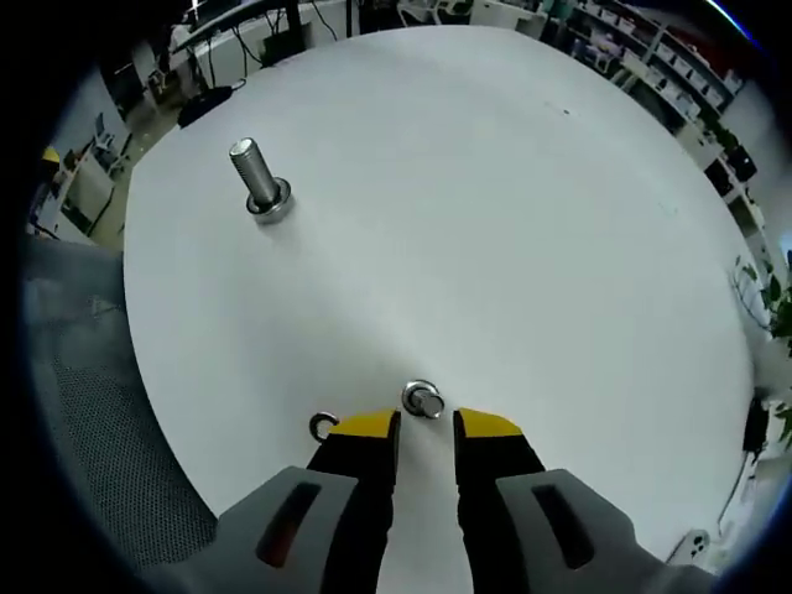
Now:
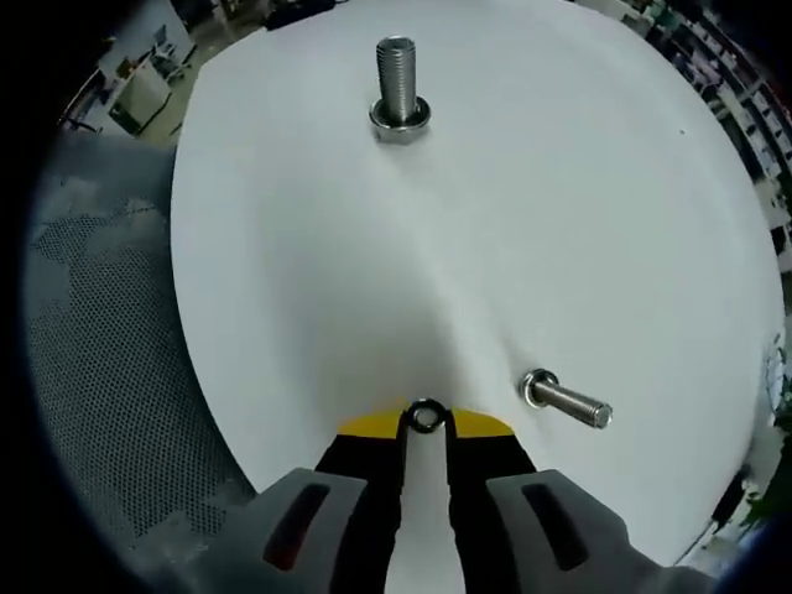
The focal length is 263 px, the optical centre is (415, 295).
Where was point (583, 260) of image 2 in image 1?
[444, 270]
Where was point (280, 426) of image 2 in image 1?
[229, 467]
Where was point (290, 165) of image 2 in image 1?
[202, 258]
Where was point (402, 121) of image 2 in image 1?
[271, 202]
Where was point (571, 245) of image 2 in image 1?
[428, 261]
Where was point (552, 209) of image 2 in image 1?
[405, 236]
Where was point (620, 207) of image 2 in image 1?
[484, 207]
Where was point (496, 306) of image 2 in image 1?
[364, 333]
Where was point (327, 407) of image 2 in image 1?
[256, 444]
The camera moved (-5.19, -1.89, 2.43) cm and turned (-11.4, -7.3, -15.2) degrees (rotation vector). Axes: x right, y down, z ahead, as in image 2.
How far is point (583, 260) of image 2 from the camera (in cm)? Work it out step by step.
In image 1: (444, 270)
Lens distortion: too large to triangulate
Depth by eye ≈ 13.1 cm
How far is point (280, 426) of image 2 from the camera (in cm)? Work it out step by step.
In image 1: (229, 467)
Lens distortion: too large to triangulate
Depth by eye ≈ 11.8 cm
